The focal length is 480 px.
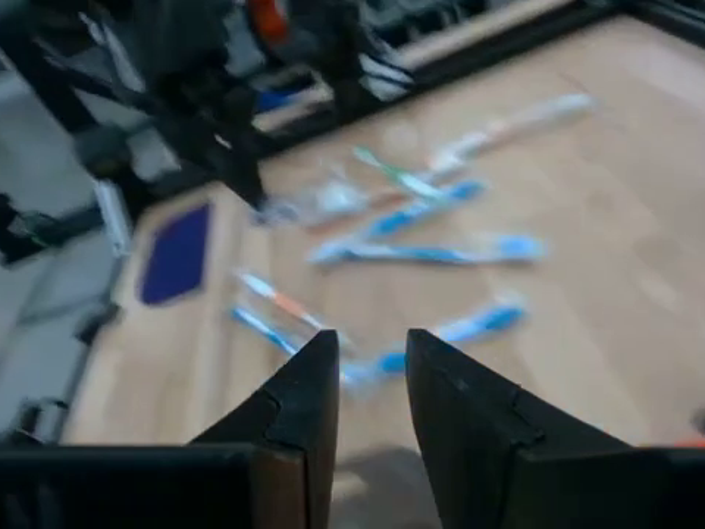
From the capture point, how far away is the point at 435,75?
0.65 metres

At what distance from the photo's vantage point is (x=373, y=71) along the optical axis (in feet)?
2.22

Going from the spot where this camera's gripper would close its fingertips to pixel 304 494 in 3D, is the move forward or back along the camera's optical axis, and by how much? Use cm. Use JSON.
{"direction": "back", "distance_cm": 5.4}

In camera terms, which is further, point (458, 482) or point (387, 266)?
point (387, 266)

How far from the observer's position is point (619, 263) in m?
0.36

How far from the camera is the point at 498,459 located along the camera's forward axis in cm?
6.2

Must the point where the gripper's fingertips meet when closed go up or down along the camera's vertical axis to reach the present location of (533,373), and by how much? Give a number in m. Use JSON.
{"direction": "down", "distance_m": 0.054}

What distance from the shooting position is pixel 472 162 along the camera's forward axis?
1.689 ft

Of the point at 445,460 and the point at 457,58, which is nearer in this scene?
the point at 445,460

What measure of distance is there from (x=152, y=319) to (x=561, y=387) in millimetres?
419

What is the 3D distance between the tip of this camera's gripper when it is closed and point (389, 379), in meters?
0.26

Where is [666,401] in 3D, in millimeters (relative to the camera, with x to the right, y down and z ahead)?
(182, 80, 285)

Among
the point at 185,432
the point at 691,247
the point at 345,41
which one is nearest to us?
the point at 691,247

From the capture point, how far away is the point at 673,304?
0.33 meters

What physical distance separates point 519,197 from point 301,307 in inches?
8.97

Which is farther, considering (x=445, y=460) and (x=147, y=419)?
(x=147, y=419)

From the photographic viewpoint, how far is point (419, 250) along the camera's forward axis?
1.445 feet

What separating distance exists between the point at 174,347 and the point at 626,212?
1.412 ft

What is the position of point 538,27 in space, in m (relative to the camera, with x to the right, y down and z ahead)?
(0.246, -0.315, 0.643)

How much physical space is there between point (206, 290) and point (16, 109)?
19.305 ft

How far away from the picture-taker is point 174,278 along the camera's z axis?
22.11 inches

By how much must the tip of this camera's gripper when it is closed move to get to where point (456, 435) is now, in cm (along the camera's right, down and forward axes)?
(1.3, 0.8, -3.3)

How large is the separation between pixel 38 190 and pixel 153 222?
336.5cm

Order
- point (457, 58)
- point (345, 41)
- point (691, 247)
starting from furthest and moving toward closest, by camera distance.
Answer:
1. point (457, 58)
2. point (345, 41)
3. point (691, 247)

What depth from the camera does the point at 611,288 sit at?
13.77 inches

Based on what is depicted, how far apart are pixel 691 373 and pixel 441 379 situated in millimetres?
283

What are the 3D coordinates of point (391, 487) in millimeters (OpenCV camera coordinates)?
(20, 119, 253)
